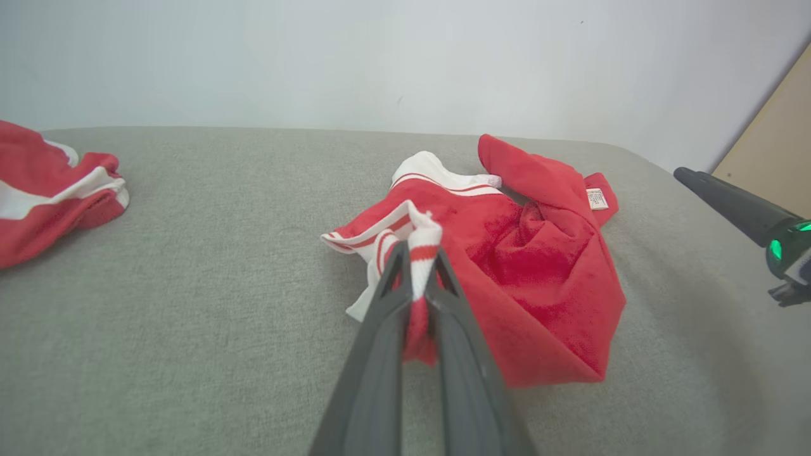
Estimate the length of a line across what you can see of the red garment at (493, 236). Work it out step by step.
Actual size: about 21.5 cm
Endpoints: (398, 169), (617, 323)
Size in the image = sqrt((617 - 398)^2 + (323 - 169)^2) = 268 px
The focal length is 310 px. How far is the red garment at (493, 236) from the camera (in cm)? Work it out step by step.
Depth = focal length * actual size / size in the image = 310 * 21.5 / 268 = 24.9 cm
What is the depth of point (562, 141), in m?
0.587
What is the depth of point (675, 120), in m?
0.909
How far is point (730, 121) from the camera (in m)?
0.991
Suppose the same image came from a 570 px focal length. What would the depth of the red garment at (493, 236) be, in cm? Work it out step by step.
Depth = focal length * actual size / size in the image = 570 * 21.5 / 268 = 45.7 cm
